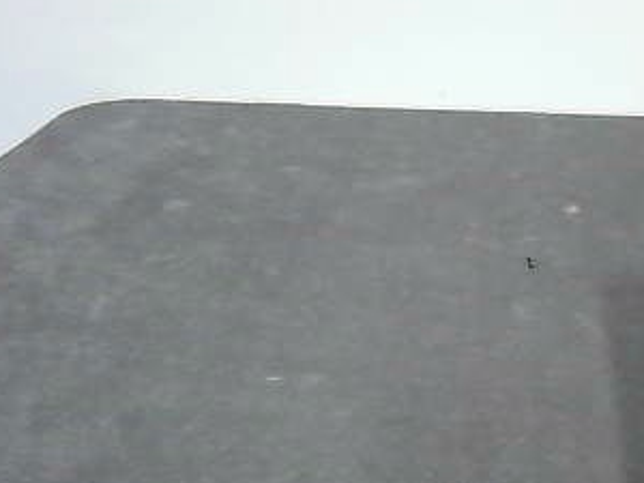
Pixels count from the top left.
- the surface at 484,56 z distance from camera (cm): 73.5
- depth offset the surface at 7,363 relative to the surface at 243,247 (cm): -10.0
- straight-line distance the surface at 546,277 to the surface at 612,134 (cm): 25.1
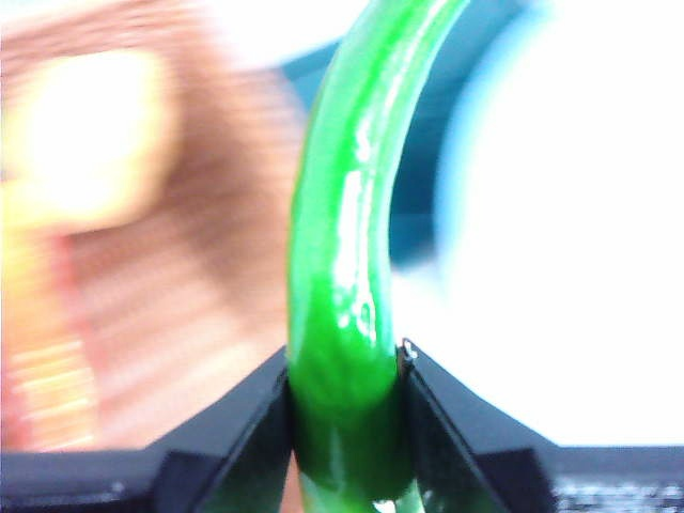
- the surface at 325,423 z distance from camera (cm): 10.2
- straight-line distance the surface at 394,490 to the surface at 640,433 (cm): 28.6
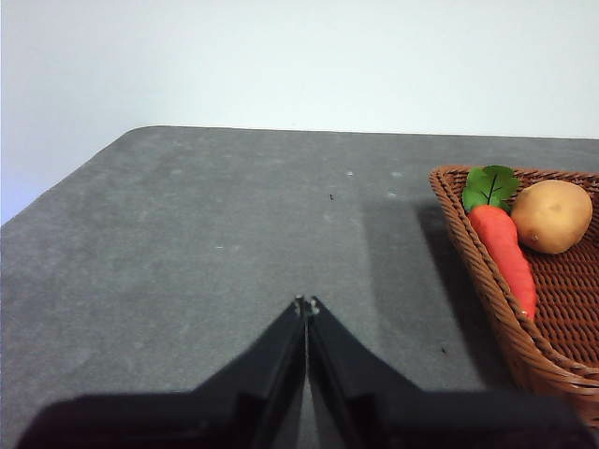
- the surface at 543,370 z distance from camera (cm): 20.8
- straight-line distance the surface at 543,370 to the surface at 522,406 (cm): 18.3
